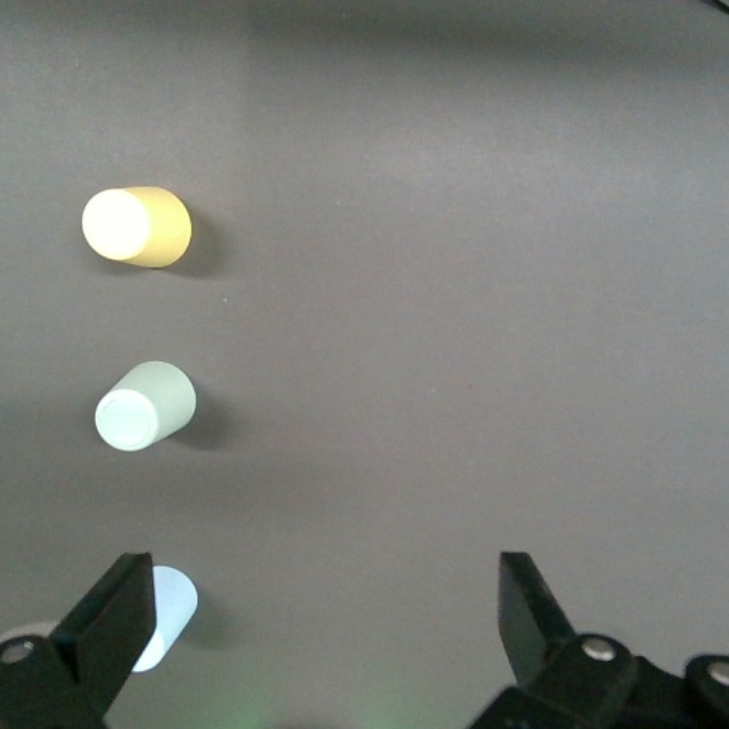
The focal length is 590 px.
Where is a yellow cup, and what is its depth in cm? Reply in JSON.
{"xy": [138, 227], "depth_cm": 47.4}
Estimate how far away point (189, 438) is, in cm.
60.2
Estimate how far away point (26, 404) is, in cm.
59.5
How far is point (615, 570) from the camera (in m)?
0.631
